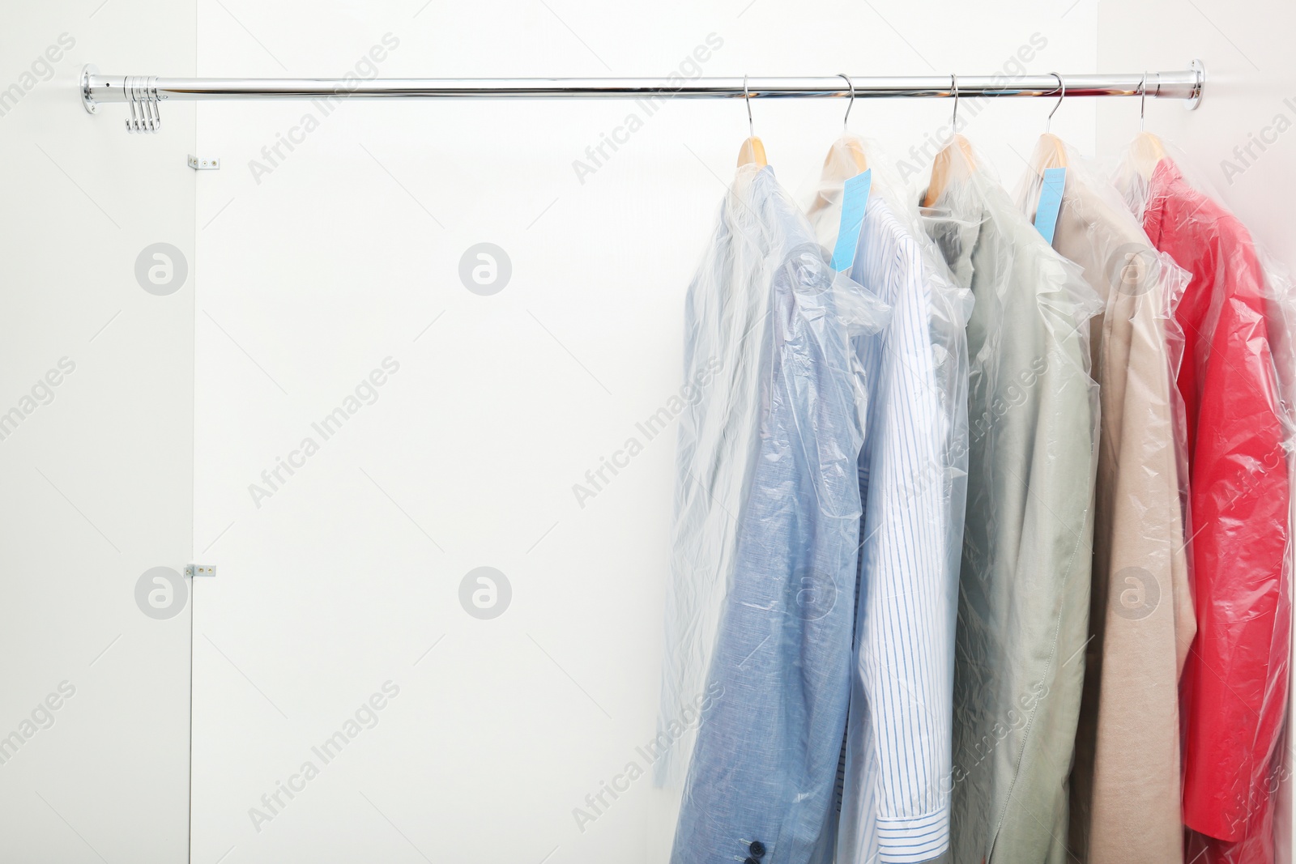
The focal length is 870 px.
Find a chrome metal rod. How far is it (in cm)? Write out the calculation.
Location: (658, 84)
Opposite edges: (82, 92), (1202, 84)
Size in the image = √((1202 - 82)² + (92 - 84)²) = 1120 px
True size ≈ 120.8 cm
Depth = focal length × true size / size in the image = 870 × 120.8 / 1120 = 93.8 cm
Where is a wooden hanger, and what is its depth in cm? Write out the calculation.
Location: (840, 162)
Opposite edges: (812, 216), (854, 84)
Size in the image = √((854 - 812)² + (216 - 84)²) = 139 px
True size ≈ 14.3 cm
Depth = focal length × true size / size in the image = 870 × 14.3 / 139 = 89.5 cm
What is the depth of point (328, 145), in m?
1.149
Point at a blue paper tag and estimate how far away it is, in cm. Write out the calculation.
Location: (852, 219)
Opposite edges: (839, 271), (865, 171)
Size in the image = √((865 - 839)² + (271 - 171)²) = 103 px
True size ≈ 9.7 cm
Depth = focal length × true size / size in the image = 870 × 9.7 / 103 = 81.9 cm
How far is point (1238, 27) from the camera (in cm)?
85.1
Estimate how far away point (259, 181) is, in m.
1.146
